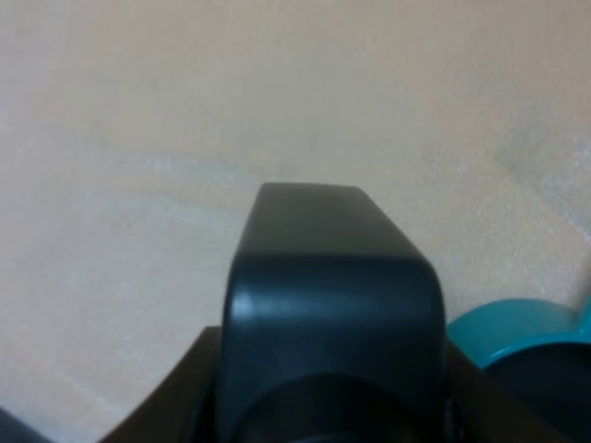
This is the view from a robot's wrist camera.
viewer distance to the bottle at [332, 295]: 87 millimetres.
closer to viewer the surface at [460, 303] vs the surface at [138, 427]: The surface at [138, 427].
true distance the surface at [416, 408] to the bottle at [332, 295]: 23 millimetres.
far object the surface at [416, 408] vs the surface at [559, 240]: The surface at [559, 240].
the surface at [55, 107] depth value: 288 millimetres.
